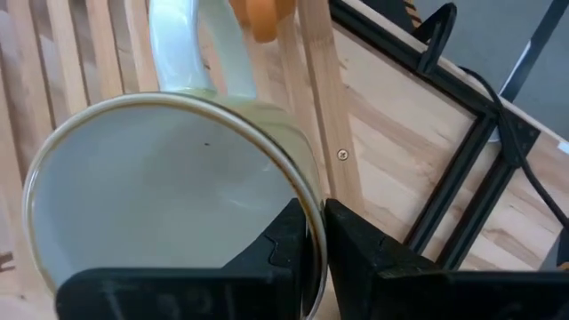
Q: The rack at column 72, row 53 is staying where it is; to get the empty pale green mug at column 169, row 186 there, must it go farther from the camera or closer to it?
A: farther
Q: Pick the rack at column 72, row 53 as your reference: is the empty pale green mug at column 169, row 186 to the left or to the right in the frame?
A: right
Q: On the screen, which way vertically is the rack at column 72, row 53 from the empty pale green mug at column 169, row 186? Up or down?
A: up
